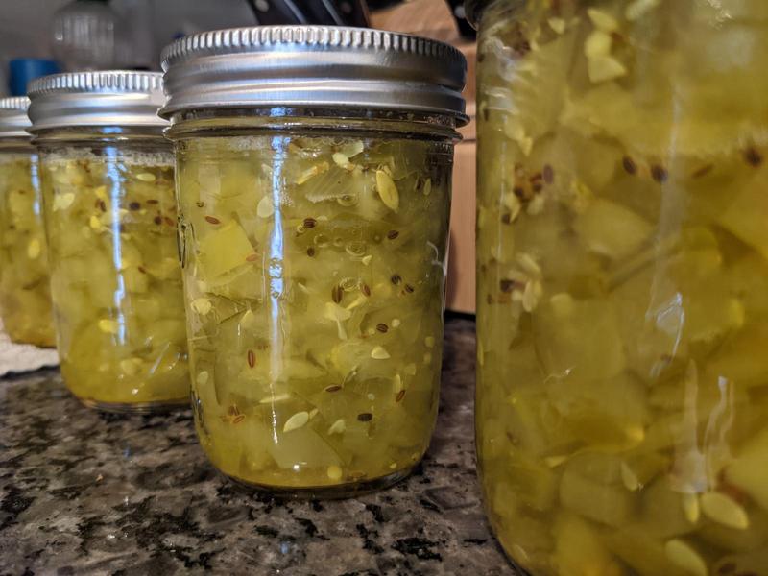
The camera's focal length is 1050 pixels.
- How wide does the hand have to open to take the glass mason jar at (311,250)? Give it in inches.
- 2.4 in.
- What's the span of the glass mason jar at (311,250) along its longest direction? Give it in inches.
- 4.2 in.
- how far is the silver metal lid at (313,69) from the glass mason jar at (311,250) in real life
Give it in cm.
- 4.0 cm.
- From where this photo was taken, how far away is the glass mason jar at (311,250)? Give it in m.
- 0.236 m.
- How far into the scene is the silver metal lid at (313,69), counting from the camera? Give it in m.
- 0.226 m.
